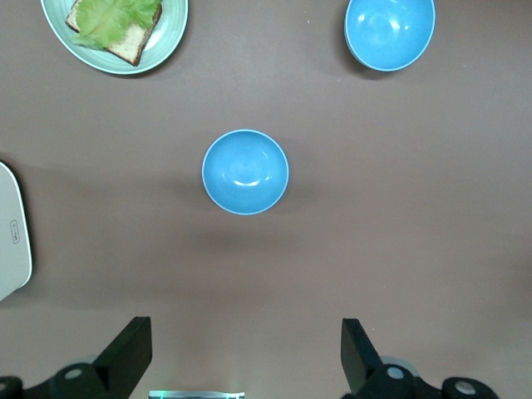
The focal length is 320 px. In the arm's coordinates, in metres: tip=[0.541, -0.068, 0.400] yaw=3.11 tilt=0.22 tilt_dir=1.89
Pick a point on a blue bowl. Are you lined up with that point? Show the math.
Blue bowl: pixel (244, 170)
Where the gripper would land: (244, 173)
Offset right in the picture ≈ 0.001 m
Offset up in the picture ≈ 0.005 m
Picture right, in the arm's axes = (cos(yaw), sin(yaw)) = (cos(3.11), sin(3.11)) = (-1.000, 0.032)
Picture up, in the arm's axes = (-sin(yaw), cos(yaw)) = (-0.032, -1.000)
Move = offset right × picture right + offset up × picture up = 0.001 × (-1.000, 0.032) + 0.005 × (-0.032, -1.000) = (-0.001, -0.005) m
New position = tip + move = (0.541, -0.068) + (-0.001, -0.005) = (0.540, -0.073) m
Length of the move = √((-0.001)² + (-0.005)²) = 0.005 m
Lined up (within 0.02 m)? 0.005 < 0.02, so yes
